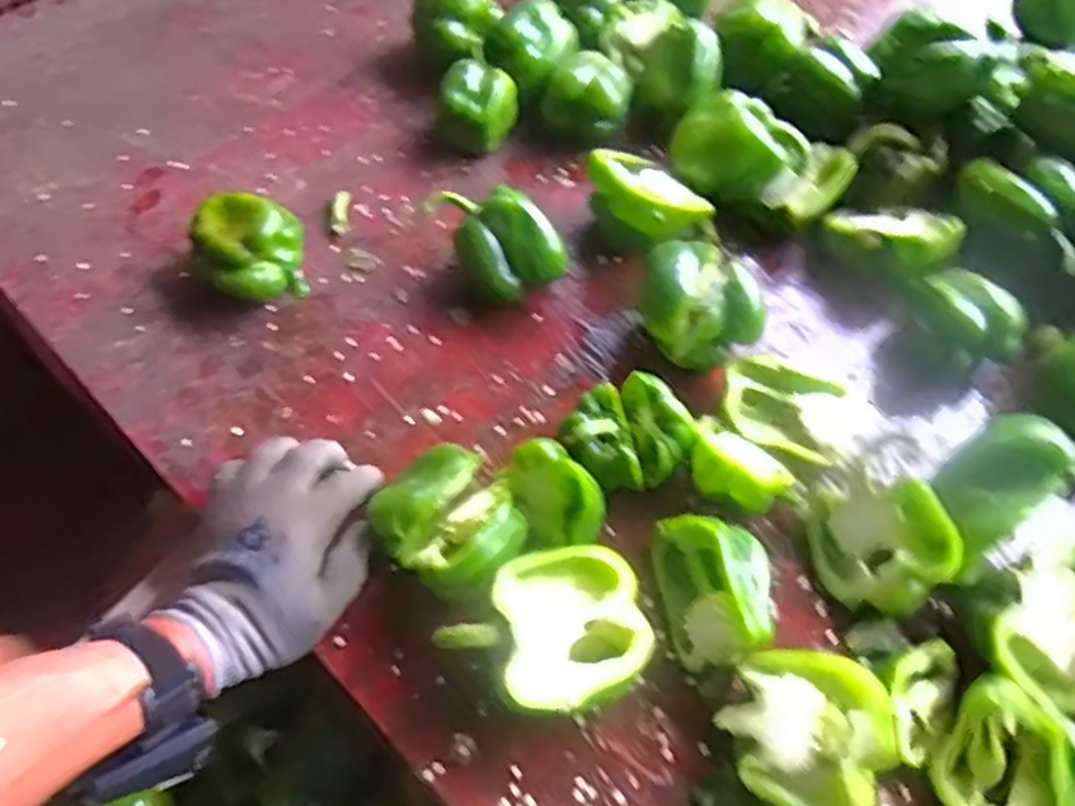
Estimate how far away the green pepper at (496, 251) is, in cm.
60.6
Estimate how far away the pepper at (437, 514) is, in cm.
47.6
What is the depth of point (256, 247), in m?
0.582
